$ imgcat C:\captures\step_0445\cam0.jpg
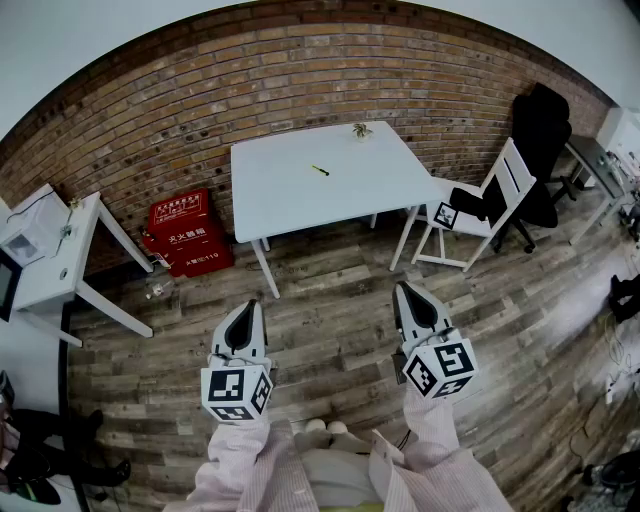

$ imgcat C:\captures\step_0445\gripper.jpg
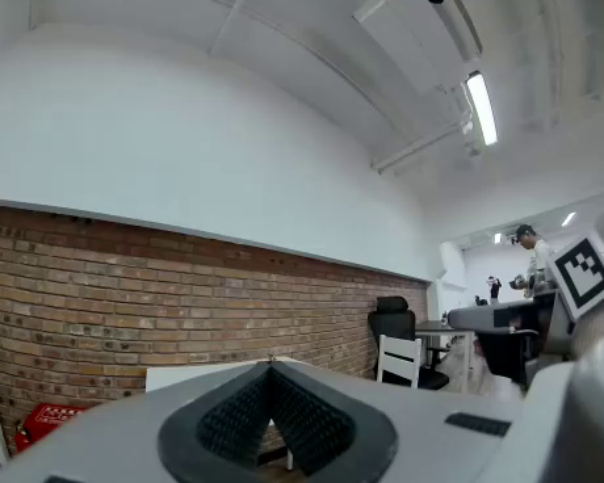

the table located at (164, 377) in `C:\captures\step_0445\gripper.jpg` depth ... 0.57 m
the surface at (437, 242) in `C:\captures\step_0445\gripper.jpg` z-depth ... 3.44 m
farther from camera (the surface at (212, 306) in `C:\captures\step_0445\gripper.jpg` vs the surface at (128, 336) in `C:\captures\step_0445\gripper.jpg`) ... The surface at (212, 306) in `C:\captures\step_0445\gripper.jpg`
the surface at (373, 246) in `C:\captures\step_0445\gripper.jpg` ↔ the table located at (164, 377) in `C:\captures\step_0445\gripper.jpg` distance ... 1.91 m
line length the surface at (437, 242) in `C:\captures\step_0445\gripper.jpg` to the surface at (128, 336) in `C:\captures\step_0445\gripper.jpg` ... 4.36 m
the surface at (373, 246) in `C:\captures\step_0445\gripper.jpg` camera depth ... 1.93 m
